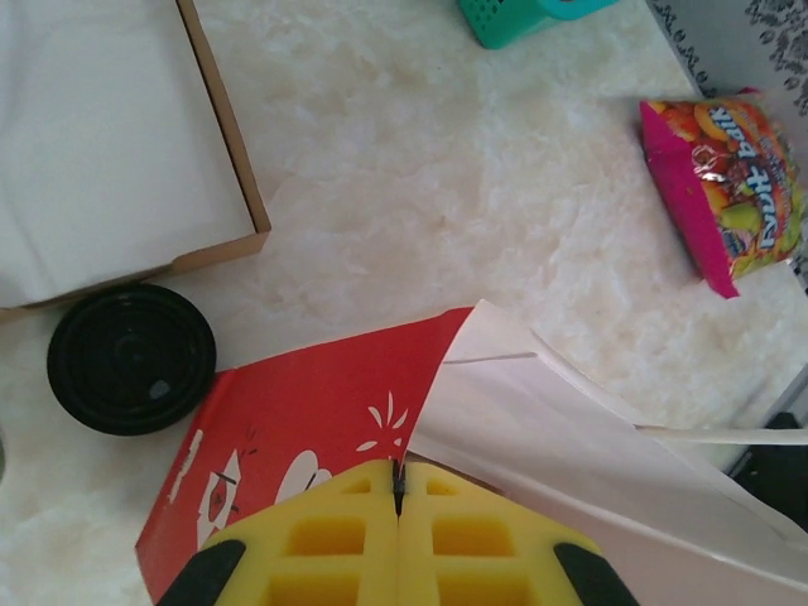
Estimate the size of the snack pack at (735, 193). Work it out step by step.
Physical size ≈ 18.9 cm
Edges: (691, 101), (769, 264)
Size in pixels = √((769 - 691)² + (264 - 101)²) = 181 px
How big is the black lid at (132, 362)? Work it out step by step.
Physical size ≈ 8.8 cm
Edges: (108, 290), (155, 431)
Size in pixels = √((155 - 108)² + (431 - 290)²) = 149 px
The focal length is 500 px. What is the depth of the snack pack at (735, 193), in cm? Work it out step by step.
Depth = focal length × physical size / size in pixels = 500 × 18.9 / 181 = 52.2 cm
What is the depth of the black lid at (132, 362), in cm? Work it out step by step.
Depth = focal length × physical size / size in pixels = 500 × 8.8 / 149 = 29.5 cm
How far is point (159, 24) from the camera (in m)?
0.34
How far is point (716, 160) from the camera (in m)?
0.48
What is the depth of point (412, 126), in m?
0.42
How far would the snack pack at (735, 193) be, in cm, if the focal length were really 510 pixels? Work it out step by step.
Depth = focal length × physical size / size in pixels = 510 × 18.9 / 181 = 53.3 cm
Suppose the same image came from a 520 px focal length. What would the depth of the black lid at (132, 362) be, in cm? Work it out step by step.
Depth = focal length × physical size / size in pixels = 520 × 8.8 / 149 = 30.7 cm
